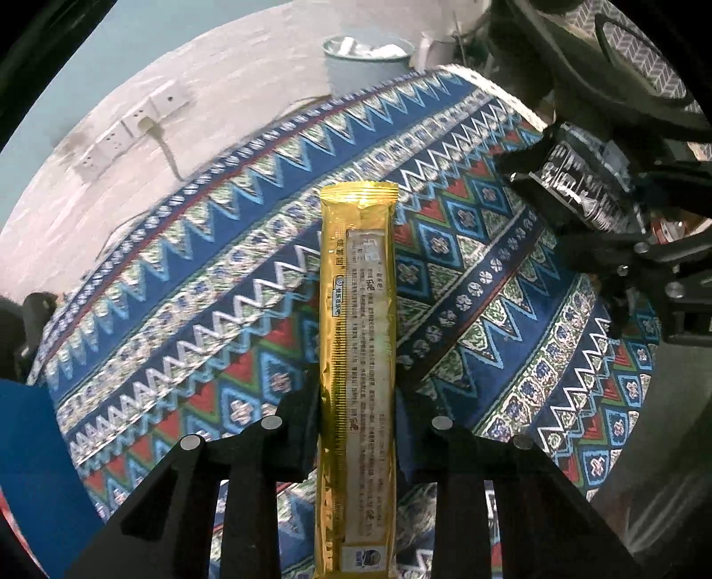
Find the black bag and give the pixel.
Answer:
(578,182)

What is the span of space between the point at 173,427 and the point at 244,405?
60 mm

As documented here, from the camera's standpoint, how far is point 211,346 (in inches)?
6.48

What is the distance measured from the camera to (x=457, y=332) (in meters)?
0.171

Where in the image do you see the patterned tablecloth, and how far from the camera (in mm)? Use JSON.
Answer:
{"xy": [200, 285], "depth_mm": 176}

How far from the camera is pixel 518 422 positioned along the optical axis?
142 mm

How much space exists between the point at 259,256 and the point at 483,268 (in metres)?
0.162

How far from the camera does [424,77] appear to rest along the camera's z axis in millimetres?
231

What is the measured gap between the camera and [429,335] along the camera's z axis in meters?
0.171

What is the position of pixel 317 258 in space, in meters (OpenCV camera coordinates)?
(-0.025, -0.029, 0.187)

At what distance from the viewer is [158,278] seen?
6.79 inches

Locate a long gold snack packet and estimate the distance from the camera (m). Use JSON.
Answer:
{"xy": [358, 338], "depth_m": 0.105}

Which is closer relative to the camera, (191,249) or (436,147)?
(191,249)

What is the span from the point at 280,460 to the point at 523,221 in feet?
0.779

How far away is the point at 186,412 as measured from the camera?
148mm

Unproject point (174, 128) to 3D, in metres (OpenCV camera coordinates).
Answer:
(-0.468, -0.447, 0.488)

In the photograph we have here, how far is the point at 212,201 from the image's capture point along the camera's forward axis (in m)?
0.184

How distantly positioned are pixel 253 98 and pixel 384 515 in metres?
0.876

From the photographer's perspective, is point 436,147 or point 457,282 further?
point 436,147

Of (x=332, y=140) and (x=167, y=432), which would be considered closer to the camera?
(x=167, y=432)
